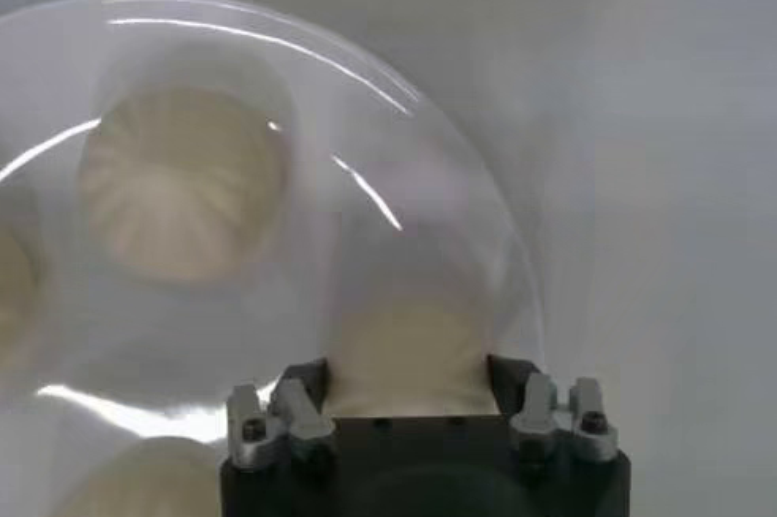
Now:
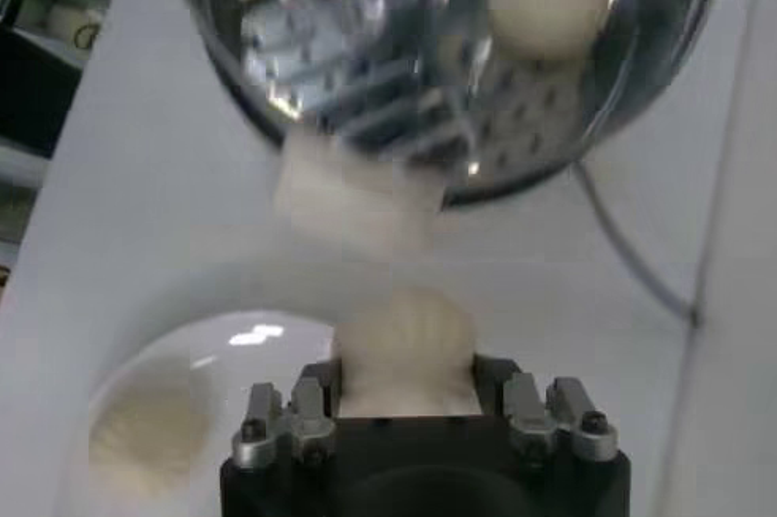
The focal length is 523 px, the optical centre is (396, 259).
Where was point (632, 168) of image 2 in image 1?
out of view
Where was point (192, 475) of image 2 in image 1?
[47, 344]
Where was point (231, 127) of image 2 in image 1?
out of view
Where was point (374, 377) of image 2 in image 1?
moved
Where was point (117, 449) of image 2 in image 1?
out of view
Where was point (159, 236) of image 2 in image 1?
out of view
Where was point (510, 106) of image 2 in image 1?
out of view
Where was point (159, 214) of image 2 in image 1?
out of view
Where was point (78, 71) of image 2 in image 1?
out of view
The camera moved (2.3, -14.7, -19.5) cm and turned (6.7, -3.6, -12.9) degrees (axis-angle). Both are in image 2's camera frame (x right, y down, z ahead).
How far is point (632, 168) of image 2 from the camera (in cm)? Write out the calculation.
Same point in image 1: out of view, so can't triangulate
Depth by eye ~ 49.6 cm
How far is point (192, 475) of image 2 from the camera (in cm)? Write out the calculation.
Same point in image 1: (47, 344)
Lens distortion: small
With the camera's turn undone = (47, 344) rotated by (-6.7, 3.6, 12.9) degrees = (71, 327)
Parallax in y = 327 - 475 = -148 px
Pixels from centre = 327 - 259 = 68 px
Depth = (focal length * move down - pixels from centre * move ahead) / parallax = (523 * (-14.7) - 68 * (-19.5)) / (-148) = (-7688.1 - (-1326)) / (-148) = -6362.1 / (-148) = 43.0 cm
